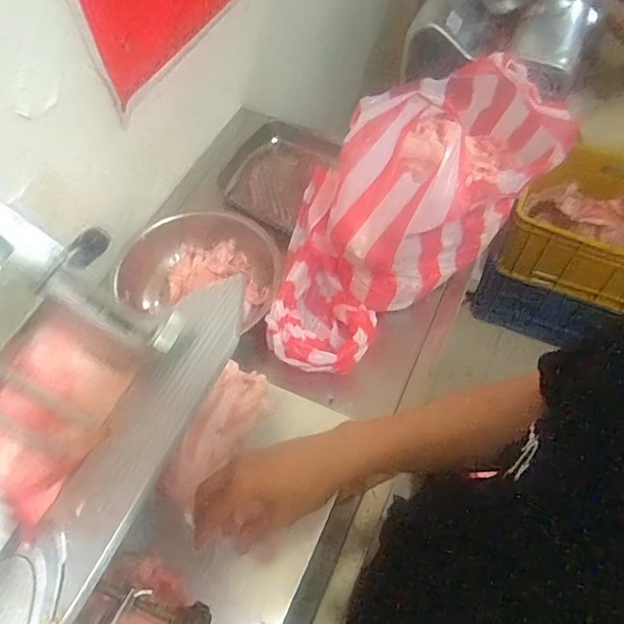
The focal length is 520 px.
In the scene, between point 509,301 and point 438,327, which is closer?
point 438,327

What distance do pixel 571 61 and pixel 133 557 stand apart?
3.756 ft

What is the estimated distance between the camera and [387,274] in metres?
0.875

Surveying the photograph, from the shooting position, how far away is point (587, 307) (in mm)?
1527

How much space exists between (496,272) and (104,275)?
109.9 cm

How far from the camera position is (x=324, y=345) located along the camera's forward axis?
87.8 cm

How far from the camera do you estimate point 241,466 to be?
501 millimetres

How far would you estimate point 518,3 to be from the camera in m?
1.174

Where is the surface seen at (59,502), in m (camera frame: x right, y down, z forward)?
(-0.218, 0.165, 0.460)

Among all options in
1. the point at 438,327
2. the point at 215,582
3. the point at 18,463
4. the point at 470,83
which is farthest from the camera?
the point at 438,327

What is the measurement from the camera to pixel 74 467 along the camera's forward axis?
1.559 ft

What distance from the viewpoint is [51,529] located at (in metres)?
0.446

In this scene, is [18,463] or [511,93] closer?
[18,463]

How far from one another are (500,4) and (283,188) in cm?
66.2

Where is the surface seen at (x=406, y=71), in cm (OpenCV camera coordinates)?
(25.3, -64.5, 140.7)

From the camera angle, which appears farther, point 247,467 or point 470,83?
point 470,83

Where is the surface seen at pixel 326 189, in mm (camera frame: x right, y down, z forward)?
(27, -220, 948)

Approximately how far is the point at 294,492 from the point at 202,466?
15.5 centimetres

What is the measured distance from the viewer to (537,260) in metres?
1.430

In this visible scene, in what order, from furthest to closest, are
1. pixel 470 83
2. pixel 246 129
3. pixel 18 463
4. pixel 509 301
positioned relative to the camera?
pixel 509 301, pixel 246 129, pixel 470 83, pixel 18 463

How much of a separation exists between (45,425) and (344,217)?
53.7 cm

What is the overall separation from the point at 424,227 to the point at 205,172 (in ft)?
2.530

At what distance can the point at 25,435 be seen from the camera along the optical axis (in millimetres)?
465
